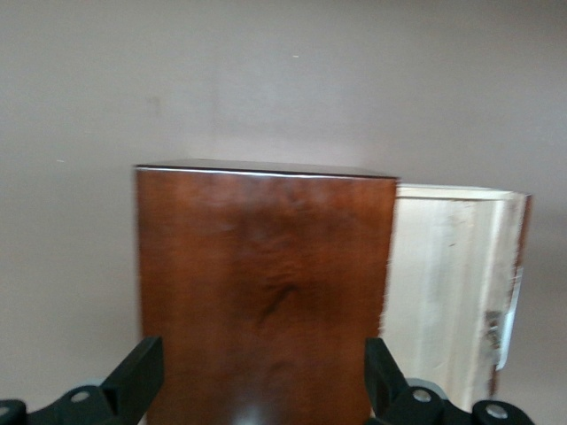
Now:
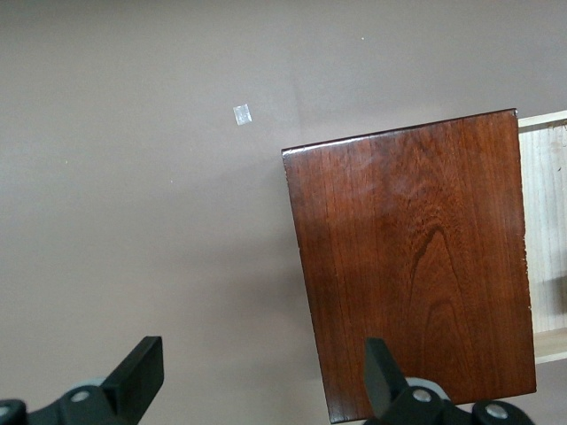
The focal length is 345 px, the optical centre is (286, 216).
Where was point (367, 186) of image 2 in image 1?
[222, 226]
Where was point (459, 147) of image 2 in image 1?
[331, 206]
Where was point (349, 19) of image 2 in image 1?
[286, 32]
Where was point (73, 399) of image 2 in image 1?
on the gripper
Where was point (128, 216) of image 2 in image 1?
[4, 188]
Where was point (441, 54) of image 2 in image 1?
[375, 93]
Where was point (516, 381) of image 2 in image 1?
out of view
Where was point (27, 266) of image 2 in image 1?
out of view
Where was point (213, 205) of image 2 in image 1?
[102, 197]
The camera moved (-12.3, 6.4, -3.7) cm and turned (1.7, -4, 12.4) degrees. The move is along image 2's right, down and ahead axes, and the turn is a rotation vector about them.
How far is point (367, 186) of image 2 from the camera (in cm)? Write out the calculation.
In image 1: (222, 226)
Lens distortion: small
Without the rotation = (222, 226) rotated by (-1.7, 4, -12.4) degrees = (251, 247)
Shift in x = 251 - 367 = -116 px
Pixels from centre = 251 - 286 = -35 px
Depth = (focal length · move right - pixels from centre · move ahead) / shift = (345 · (-12.3) - (-35) · (-3.7)) / (-116) = (-4243.5 - 129.5) / (-116) = -4373 / (-116) = 37.7 cm
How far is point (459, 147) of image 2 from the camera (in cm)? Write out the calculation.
In image 1: (331, 206)
Lens distortion: small
Without the rotation = (331, 206) rotated by (-1.7, 4, -12.4) degrees = (353, 204)
Shift in x = 353 - 459 = -106 px
Pixels from centre = 353 - 286 = 67 px
Depth = (focal length · move right - pixels from centre · move ahead) / shift = (345 · (-12.3) - 67 · (-3.7)) / (-106) = (-4243.5 - (-247.9)) / (-106) = -3995.6 / (-106) = 37.7 cm
